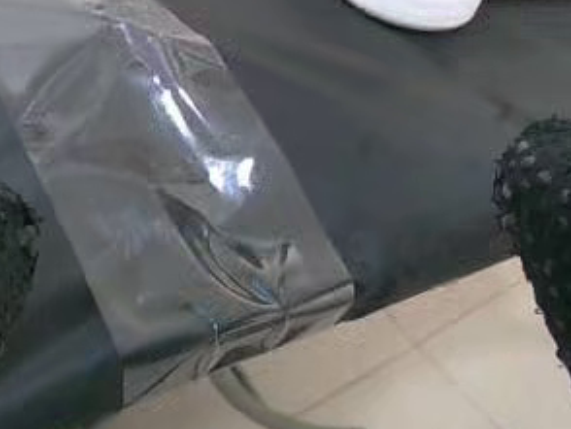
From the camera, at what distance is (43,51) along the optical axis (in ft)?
0.717

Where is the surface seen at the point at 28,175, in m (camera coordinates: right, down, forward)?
(-0.061, -0.009, 0.183)

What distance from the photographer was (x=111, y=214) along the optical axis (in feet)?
0.599

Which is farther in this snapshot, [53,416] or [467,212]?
[467,212]

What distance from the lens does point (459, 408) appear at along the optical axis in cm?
101.9

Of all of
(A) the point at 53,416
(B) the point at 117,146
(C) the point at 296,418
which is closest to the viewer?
(A) the point at 53,416

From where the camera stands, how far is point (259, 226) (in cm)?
19.5

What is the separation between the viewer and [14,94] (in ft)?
0.662

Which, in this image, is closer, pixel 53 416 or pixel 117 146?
pixel 53 416

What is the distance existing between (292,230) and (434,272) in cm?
4.7

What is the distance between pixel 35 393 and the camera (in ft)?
0.500

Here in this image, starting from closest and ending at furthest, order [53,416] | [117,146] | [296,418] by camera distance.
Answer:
[53,416], [117,146], [296,418]

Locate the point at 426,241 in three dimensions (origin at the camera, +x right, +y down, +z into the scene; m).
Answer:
(0.037, 0.007, 0.218)

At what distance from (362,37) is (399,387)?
0.805 metres

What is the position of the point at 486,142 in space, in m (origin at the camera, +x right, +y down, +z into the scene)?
(0.062, -0.023, 0.249)

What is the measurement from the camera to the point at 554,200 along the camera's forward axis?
0.093 m

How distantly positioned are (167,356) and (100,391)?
1.6 cm

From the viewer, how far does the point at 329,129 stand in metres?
0.231

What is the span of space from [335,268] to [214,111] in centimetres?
5.8

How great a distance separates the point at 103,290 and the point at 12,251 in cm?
7.4

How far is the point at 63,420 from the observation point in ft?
0.522

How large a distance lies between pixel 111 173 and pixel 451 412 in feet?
2.931

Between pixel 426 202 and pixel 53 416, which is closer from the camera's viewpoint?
pixel 53 416
